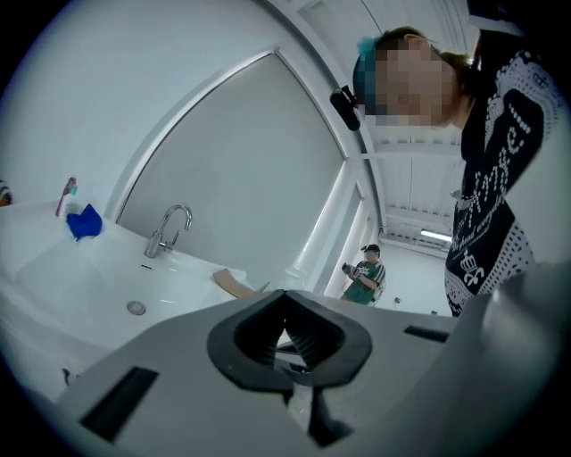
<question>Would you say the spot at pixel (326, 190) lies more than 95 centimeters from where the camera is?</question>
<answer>yes</answer>
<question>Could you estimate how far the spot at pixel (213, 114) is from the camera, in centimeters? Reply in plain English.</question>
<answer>From the lens, the spot at pixel (213, 114) is about 63.9 centimeters away.</answer>
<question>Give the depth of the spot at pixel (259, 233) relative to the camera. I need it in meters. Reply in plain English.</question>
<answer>The spot at pixel (259, 233) lies at roughly 1.078 meters from the camera.</answer>
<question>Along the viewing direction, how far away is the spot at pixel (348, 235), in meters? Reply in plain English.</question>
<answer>The spot at pixel (348, 235) lies at roughly 2.433 meters from the camera.</answer>
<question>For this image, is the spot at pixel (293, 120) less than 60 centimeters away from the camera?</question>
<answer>no</answer>
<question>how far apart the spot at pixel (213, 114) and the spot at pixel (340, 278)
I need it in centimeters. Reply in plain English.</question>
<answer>The actual distance between the spot at pixel (213, 114) and the spot at pixel (340, 278) is close to 271.8 centimeters.</answer>
